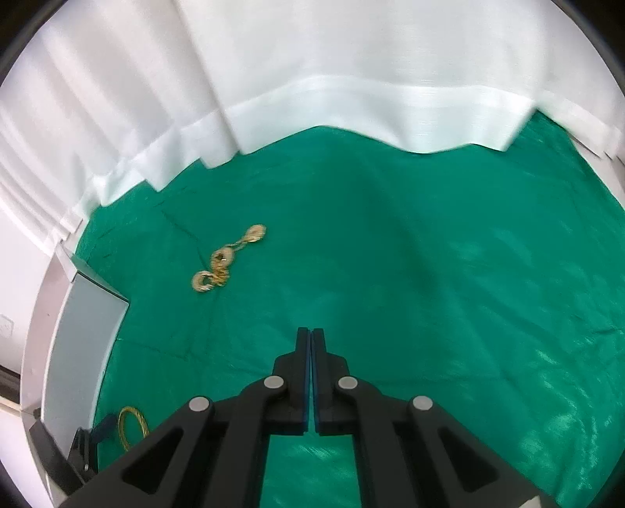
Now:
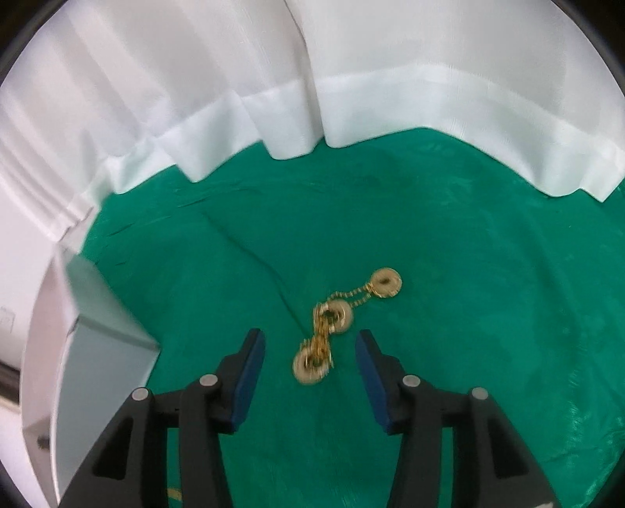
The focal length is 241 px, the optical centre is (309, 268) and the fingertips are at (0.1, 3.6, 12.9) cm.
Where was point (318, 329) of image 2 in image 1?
[213, 266]
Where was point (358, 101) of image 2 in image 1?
[256, 117]
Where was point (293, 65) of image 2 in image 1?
[209, 100]
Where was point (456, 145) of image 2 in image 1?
[334, 133]
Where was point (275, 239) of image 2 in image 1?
[200, 220]
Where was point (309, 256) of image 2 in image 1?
[216, 226]
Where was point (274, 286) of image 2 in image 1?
[195, 247]
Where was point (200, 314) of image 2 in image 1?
[154, 274]
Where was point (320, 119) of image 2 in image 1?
[233, 136]
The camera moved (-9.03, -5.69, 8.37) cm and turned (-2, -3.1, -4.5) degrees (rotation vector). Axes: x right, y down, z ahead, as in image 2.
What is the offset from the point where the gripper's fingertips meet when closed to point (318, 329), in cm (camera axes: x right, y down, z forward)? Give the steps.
In image 1: (213, 266)
Lens distortion: too large to triangulate
Depth by eye: about 15.2 cm
Right of the camera = (x - centre x) * depth / focal length = (318 - 309) * 15.2 / 241 = 0.6 cm
Down from the camera = (y - centre y) * depth / focal length = (329 - 268) * 15.2 / 241 = 3.8 cm
From the fingertips = (right, down, depth) - fingertips = (0.6, 3.8, 15.2) - (0.1, 3.6, 12.9) = (0.5, 0.2, 2.3) cm
Between the fingers? no
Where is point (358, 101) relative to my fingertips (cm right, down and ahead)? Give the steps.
In image 1: (256, 117)
Lens distortion: too large to triangulate
Depth by eye: about 19.6 cm
Right of the camera: about 4.9 cm
Down from the camera: about -16.9 cm
From the fingertips = (right, down, depth) - fingertips = (4.9, -16.9, 19.6) - (0.1, 3.6, 12.9) = (4.8, -20.5, 6.7) cm
Between the fingers? no
